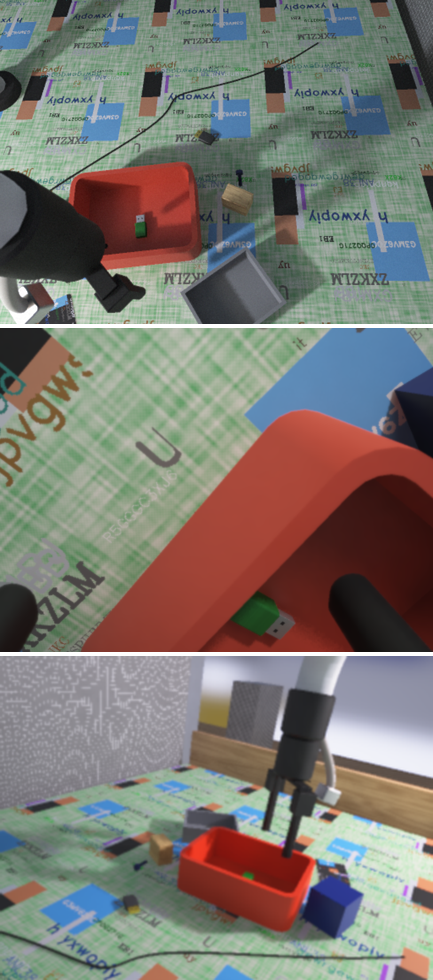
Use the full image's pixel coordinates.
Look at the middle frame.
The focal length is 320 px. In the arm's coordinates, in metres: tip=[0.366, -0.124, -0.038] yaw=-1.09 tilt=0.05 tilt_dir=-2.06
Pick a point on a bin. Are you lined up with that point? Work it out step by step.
Bin: at (352, 539)
Spot straight below the gripper: (178, 510)
Gap right in the picture: about 0.081 m
Gap up in the picture: about -0.017 m
Picture right, in the arm's axes = (cos(yaw), sin(yaw)) = (cos(-1.09), sin(-1.09)) = (0.462, -0.887)
Picture up, in the arm's axes = (-sin(yaw), cos(yaw)) = (0.887, 0.462)
Move = gap right * picture right + gap up * picture up = 0.081 * (0.462, -0.887) + (-0.017) * (0.887, 0.462) = (0.022, -0.080) m
Goal = tip + move = (0.366, -0.124) + (0.022, -0.080) = (0.388, -0.204) m
Distance to move = sqrt(0.022^2 + (-0.080)^2) = 0.083 m
Lined up (within 0.02 m)? 0.083 >= 0.02, so no
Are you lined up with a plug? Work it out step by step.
Plug: at (262, 616)
Spot straight below the gripper: (178, 510)
Gap right in the picture: about 0.037 m
Gap up in the picture: about -0.050 m
Picture right, in the arm's axes = (cos(yaw), sin(yaw)) = (cos(-1.09), sin(-1.09)) = (0.462, -0.887)
Picture up, in the arm's axes = (-sin(yaw), cos(yaw)) = (0.887, 0.462)
Move = gap right * picture right + gap up * picture up = 0.037 * (0.462, -0.887) + (-0.050) * (0.887, 0.462) = (-0.027, -0.056) m
Goal = tip + move = (0.366, -0.124) + (-0.027, -0.056) = (0.339, -0.180) m
Distance to move = sqrt((-0.027)^2 + (-0.056)^2) = 0.062 m
Lined up (within 0.02 m)? 0.062 >= 0.02, so no
